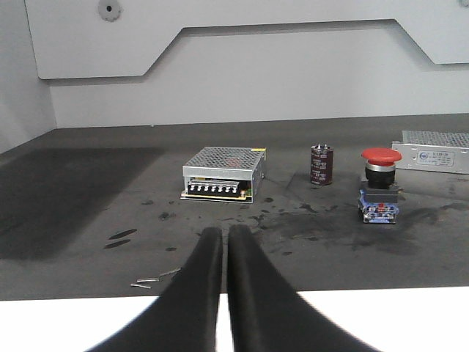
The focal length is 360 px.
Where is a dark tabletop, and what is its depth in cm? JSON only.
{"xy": [74, 191], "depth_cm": 52.8}
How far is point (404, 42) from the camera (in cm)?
91.4
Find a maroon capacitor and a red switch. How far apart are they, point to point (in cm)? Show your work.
Maroon capacitor: at (322, 163), depth ≈ 50.2 cm
Red switch: at (380, 185), depth ≈ 38.7 cm
Offset in the image plane ≈ 3.8 cm
Depth offset = 50.2 − 38.7 = 11.5 cm
Total distance = √(offset in the image plane² + depth offset²) = √(3.8² + 11.5²) = 12.1 cm
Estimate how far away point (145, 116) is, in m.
0.975
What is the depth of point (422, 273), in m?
0.308
